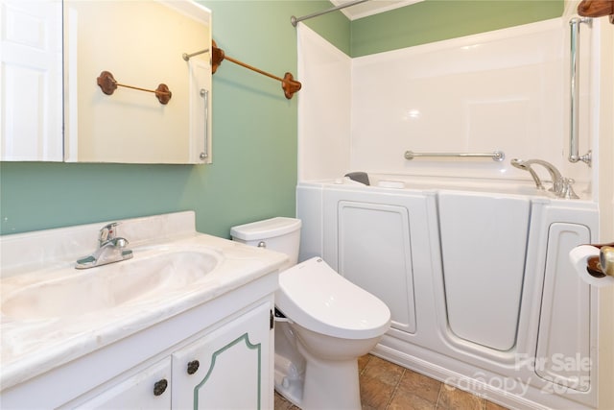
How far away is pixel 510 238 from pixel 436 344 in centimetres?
66

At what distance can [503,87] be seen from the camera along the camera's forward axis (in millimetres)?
2014

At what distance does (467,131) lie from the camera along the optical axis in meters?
2.15

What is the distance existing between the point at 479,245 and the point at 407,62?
155 cm

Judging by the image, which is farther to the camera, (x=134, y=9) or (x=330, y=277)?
(x=330, y=277)

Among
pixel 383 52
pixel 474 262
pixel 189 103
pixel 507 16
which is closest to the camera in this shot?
pixel 189 103

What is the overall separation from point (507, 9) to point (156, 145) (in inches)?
89.9

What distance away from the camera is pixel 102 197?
1.03m

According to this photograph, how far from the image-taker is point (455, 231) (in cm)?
151

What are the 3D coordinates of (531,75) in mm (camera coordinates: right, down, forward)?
(1403, -811, 1934)

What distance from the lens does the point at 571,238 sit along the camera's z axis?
1.25m

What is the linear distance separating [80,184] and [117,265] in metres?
0.29

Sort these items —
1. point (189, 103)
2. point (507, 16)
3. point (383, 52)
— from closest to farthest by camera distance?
point (189, 103) < point (507, 16) < point (383, 52)

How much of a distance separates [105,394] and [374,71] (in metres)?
2.56

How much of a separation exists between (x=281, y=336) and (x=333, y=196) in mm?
842

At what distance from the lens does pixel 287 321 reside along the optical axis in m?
1.35

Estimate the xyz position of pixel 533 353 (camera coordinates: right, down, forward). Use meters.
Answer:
(1.01, 0.66, 1.37)

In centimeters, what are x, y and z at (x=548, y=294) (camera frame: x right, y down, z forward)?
(103, 38, 132)

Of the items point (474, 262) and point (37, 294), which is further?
point (474, 262)

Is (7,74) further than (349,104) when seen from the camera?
No

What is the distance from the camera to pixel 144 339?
0.63m

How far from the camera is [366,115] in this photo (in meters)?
2.55

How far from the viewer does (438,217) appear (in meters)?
1.56
